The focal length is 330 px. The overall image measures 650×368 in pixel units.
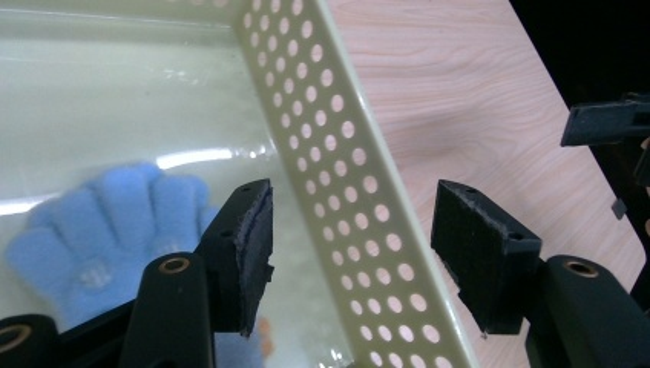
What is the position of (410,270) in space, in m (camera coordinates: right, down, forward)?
(0.040, 0.041, 0.155)

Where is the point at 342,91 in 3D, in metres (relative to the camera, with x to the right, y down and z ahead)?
(0.010, -0.046, 0.167)

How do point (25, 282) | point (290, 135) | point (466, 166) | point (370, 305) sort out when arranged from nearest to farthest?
point (25, 282) → point (370, 305) → point (290, 135) → point (466, 166)

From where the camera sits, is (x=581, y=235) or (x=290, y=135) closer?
(x=290, y=135)

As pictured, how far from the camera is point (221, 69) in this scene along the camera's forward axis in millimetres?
221

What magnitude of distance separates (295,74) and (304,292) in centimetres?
12.9

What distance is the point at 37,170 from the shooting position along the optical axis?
0.15m

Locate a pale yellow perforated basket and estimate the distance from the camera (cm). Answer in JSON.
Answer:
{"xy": [345, 154], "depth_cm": 17.4}

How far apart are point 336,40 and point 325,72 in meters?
0.02

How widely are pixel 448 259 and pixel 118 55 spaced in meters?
0.20

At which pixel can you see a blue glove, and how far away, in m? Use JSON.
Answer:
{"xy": [115, 223], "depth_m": 0.146}

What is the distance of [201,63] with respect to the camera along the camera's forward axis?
21.5cm

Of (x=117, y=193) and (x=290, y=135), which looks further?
(x=290, y=135)

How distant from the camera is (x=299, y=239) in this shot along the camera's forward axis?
209 mm

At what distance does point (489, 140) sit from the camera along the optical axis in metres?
0.37

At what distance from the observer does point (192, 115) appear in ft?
0.66

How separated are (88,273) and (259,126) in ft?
0.42

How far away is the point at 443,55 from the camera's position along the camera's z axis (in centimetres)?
38.2

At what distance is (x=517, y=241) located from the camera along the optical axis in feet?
0.23
